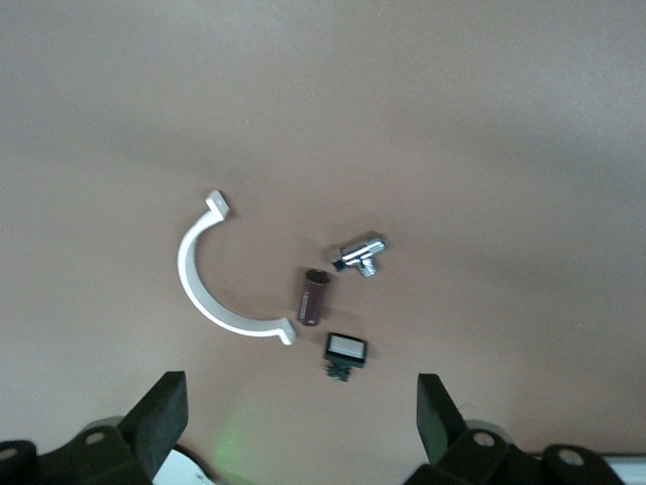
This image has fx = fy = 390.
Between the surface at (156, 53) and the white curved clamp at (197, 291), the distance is 0.259m.
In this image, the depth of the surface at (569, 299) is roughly 0.427m.
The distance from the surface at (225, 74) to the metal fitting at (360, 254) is 0.222m.
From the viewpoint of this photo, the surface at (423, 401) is 0.142m away.
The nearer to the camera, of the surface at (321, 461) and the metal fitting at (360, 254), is the metal fitting at (360, 254).
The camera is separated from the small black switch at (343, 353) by 0.463m.
